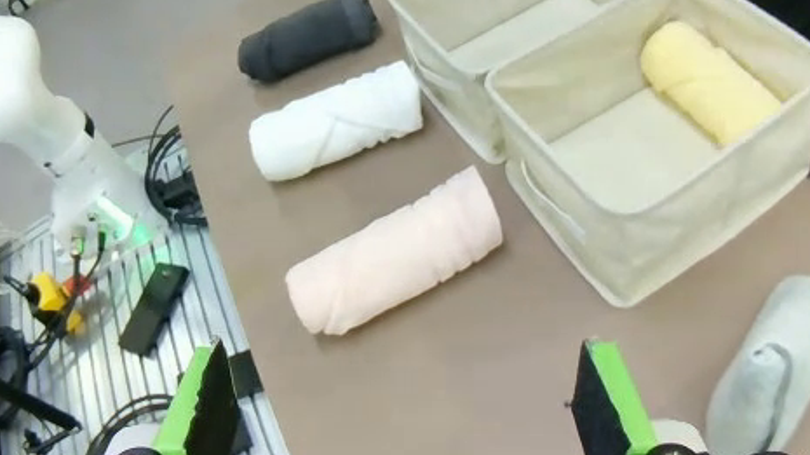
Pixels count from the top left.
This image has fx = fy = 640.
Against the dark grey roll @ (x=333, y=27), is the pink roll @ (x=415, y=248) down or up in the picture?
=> Down.
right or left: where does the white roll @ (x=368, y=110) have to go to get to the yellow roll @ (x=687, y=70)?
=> Right.
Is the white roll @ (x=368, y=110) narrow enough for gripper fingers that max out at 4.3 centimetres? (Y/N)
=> N.
